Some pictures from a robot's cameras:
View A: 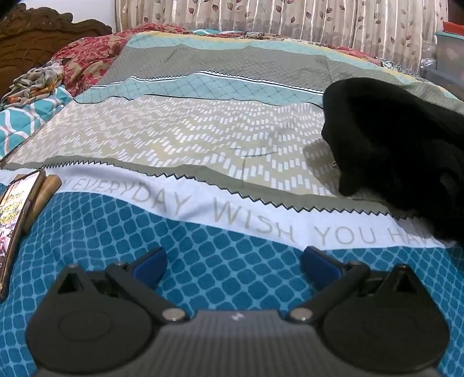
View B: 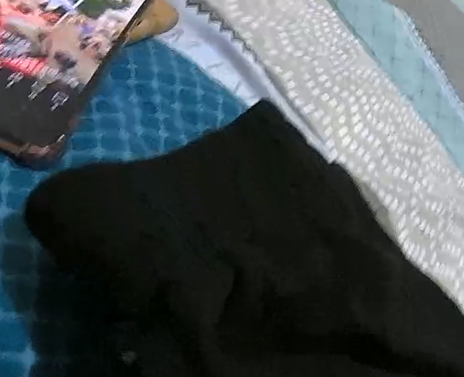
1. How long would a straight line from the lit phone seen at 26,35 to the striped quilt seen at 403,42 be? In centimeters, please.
47.5 cm
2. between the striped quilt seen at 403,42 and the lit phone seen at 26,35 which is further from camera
the striped quilt
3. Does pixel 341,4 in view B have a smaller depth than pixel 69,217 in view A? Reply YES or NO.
NO
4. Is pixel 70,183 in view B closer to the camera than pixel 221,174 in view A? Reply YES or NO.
YES
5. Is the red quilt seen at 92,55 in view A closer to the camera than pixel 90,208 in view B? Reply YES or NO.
NO
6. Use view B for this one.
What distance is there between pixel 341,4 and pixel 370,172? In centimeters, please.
27.9 cm
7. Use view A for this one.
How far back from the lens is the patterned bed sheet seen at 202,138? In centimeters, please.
25.0 cm
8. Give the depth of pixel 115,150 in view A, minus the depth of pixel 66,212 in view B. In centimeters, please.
9.7 cm
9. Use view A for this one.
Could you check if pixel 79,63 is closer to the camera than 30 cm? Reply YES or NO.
NO
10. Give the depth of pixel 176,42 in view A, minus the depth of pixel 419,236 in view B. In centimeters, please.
23.3 cm
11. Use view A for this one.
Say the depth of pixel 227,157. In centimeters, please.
21.6 cm
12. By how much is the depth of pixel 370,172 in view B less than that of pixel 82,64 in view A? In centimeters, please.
13.9 cm
